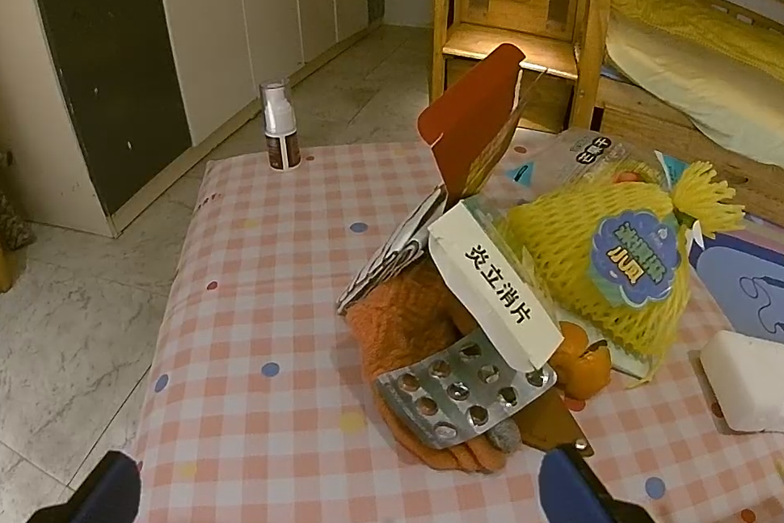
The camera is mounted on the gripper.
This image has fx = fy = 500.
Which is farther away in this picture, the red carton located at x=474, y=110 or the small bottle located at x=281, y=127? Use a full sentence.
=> Between the small bottle located at x=281, y=127 and the red carton located at x=474, y=110, the one that lies farther from the camera is the small bottle.
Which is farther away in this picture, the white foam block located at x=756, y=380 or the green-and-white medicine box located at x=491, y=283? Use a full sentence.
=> Between the green-and-white medicine box located at x=491, y=283 and the white foam block located at x=756, y=380, the one that lies farther from the camera is the white foam block.
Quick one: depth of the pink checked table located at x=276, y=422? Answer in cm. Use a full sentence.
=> The pink checked table located at x=276, y=422 lies at roughly 29.0 centimetres from the camera.
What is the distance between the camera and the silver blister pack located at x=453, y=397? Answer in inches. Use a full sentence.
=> Relative to the camera, the silver blister pack located at x=453, y=397 sits at a depth of 10.3 inches.
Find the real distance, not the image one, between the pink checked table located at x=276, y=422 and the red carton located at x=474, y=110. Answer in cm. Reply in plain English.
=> Straight-line distance, the pink checked table located at x=276, y=422 to the red carton located at x=474, y=110: 20.2 centimetres.
